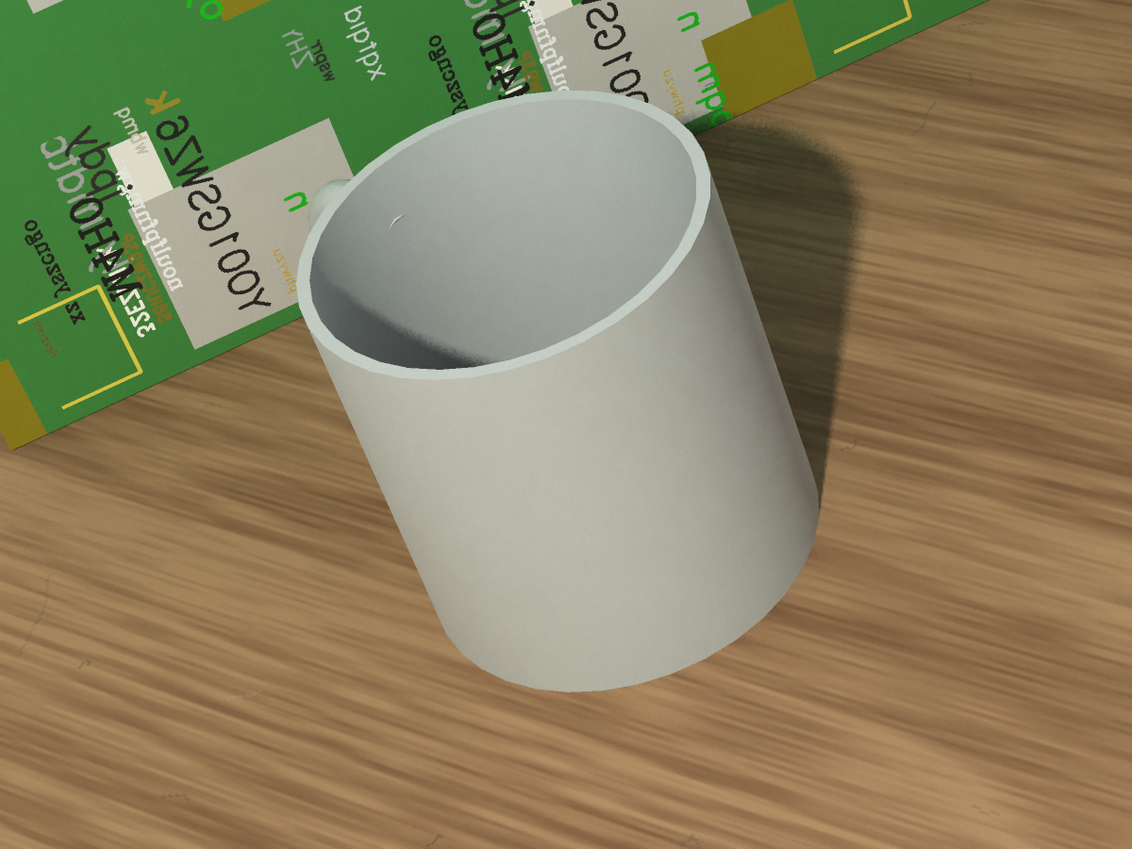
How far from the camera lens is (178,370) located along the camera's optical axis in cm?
91.0

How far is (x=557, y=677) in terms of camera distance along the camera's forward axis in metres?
0.79

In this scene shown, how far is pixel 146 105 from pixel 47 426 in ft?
0.31

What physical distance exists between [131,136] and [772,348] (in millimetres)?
162

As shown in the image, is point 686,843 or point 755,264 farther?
point 755,264

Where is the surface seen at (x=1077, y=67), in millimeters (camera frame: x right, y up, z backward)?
(128, 89, -897)

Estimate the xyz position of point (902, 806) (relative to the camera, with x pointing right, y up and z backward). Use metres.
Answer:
(0.069, -0.078, -0.738)

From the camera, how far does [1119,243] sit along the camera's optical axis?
844 millimetres

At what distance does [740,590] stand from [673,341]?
7.0 cm

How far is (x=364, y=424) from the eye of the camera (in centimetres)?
75.8

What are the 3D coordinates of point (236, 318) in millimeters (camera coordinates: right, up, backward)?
(-83, 27, -906)

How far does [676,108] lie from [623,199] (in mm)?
118

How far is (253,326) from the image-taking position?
35.81 inches

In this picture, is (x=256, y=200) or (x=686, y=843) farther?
(x=256, y=200)

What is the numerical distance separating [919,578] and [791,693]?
4.0 centimetres

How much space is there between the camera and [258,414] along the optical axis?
35.06 inches

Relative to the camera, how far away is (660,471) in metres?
0.75

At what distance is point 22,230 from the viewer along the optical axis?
2.858 ft

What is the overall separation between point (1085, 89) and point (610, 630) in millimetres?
209

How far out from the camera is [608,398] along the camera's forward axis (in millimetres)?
734
